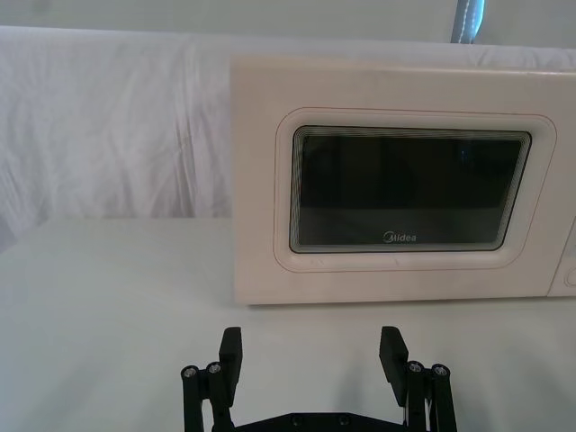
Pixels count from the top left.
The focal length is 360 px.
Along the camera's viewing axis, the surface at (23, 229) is 66.5 centimeters out.
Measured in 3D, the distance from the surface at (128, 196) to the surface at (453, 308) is 57.4 centimeters.
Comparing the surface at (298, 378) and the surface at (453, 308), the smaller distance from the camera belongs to the surface at (298, 378).
